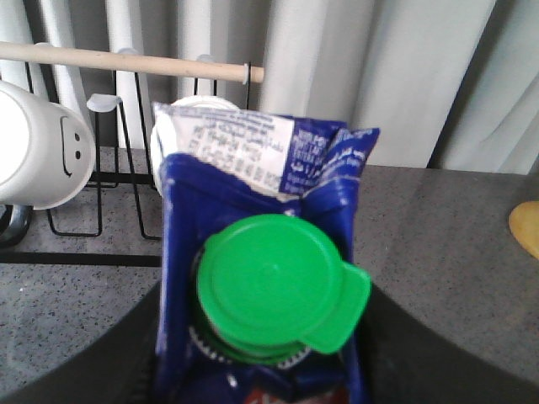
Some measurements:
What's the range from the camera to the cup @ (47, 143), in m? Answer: 0.281 m.
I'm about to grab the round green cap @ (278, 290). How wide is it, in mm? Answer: 33 mm.
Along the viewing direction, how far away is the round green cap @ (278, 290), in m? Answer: 0.077 m.
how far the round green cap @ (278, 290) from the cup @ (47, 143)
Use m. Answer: 0.258 m.
